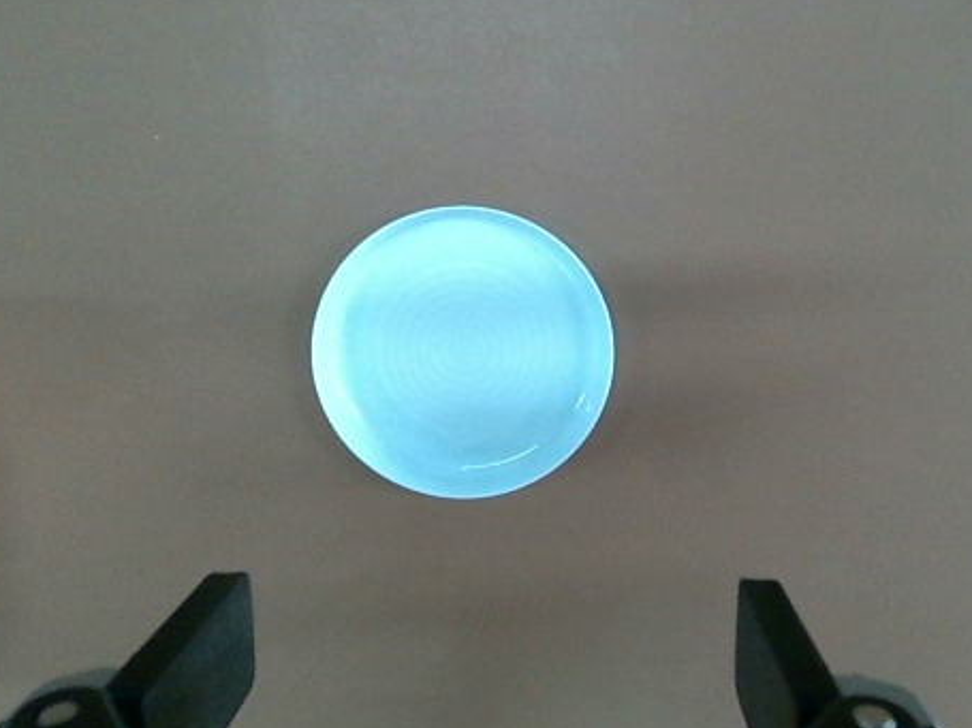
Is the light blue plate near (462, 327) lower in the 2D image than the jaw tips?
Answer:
no
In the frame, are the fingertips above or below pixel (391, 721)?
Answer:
above
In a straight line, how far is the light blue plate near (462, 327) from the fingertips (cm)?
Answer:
roughly 36.0 centimeters
